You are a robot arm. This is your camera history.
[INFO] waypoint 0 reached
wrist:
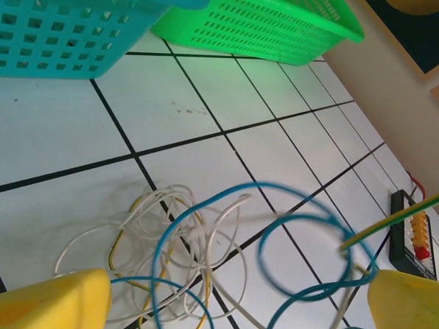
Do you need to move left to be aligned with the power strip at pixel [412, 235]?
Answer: no
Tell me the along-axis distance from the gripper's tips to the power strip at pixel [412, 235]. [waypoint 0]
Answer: 0.242 meters
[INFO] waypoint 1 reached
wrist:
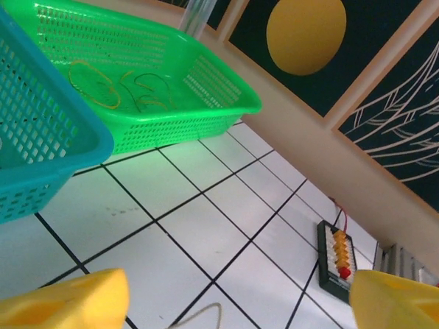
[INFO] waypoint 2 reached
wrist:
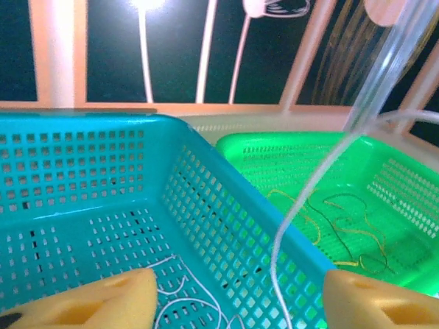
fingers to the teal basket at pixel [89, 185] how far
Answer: 0.275 meters
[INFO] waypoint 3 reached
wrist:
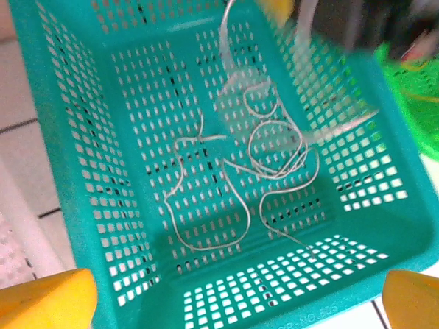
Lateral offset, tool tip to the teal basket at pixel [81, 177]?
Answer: left by 0.111 meters
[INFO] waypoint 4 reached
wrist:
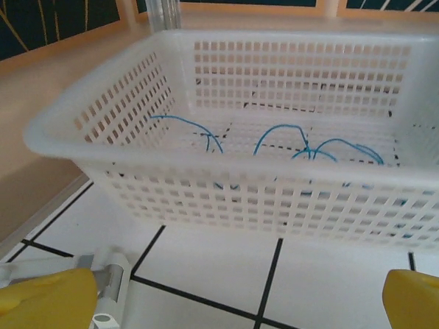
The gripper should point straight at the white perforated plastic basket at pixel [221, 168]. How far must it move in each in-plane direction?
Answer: left by 0.008 meters; up by 0.010 meters
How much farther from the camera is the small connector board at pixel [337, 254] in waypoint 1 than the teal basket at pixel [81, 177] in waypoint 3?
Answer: 0.267 meters
